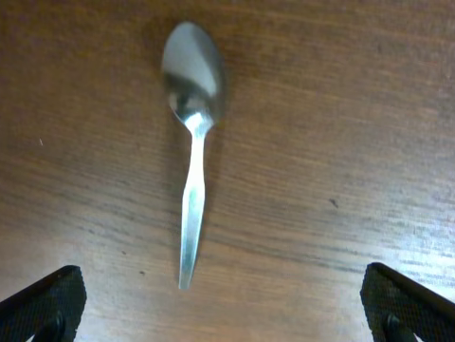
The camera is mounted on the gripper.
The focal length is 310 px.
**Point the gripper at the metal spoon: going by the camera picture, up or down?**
up

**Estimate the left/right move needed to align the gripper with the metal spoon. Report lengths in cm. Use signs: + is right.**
-1.3

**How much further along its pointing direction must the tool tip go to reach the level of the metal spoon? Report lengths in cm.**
6.4

